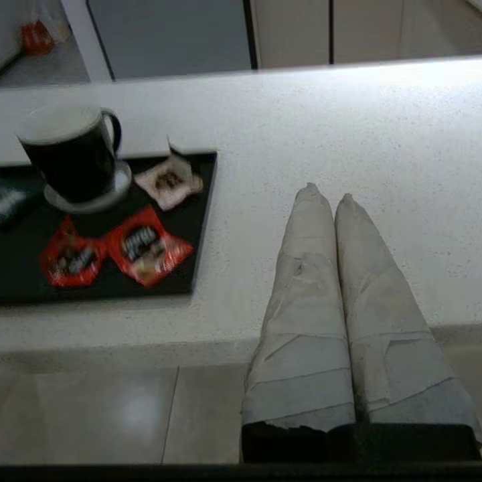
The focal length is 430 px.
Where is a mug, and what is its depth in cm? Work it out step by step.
Pixel: (69, 146)
Edges: (68, 107), (68, 201)
Apparent size = 201 - 107 = 94 px
Actual size ≈ 10.4 cm
Depth = focal length * actual size / apparent size = 430 * 10.4 / 94 = 47.6 cm
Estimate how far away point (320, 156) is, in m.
0.542
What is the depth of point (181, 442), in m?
1.122
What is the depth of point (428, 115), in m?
0.606
